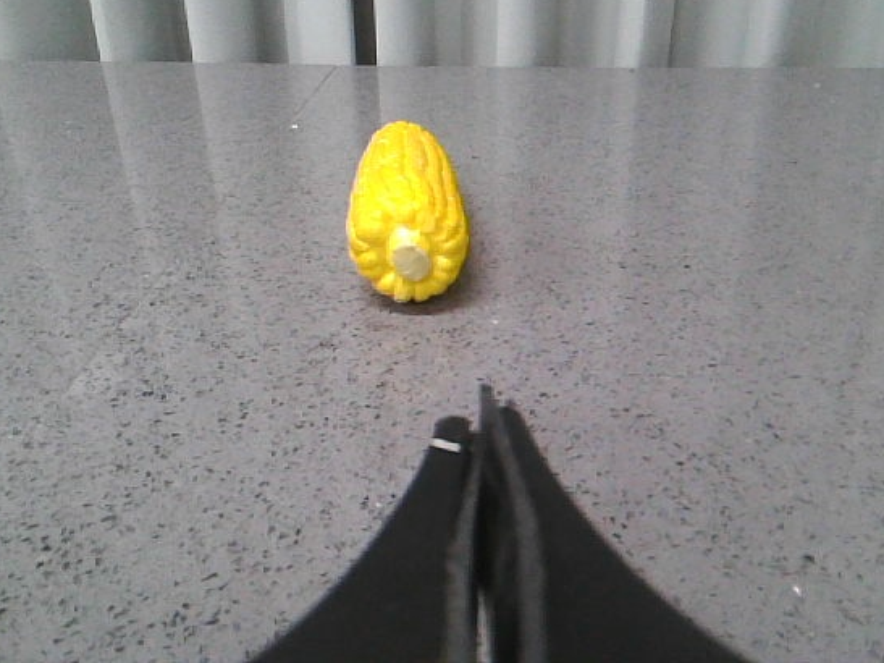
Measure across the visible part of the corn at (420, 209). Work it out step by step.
True span ≈ 5.0 cm
Edge pixels: (348, 219), (465, 204)
Span in the image = √((465 - 348)² + (219 - 204)²) = 118 px
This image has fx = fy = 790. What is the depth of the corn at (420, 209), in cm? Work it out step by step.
Depth = focal length · true span / span in the image = 790 · 5.0 / 118 = 33.5 cm
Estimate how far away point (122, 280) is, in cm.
34.7
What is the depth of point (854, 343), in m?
0.30
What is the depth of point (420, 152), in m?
0.37
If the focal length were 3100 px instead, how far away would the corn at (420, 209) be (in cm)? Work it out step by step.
Depth = focal length · true span / span in the image = 3100 · 5.0 / 118 = 131.4 cm
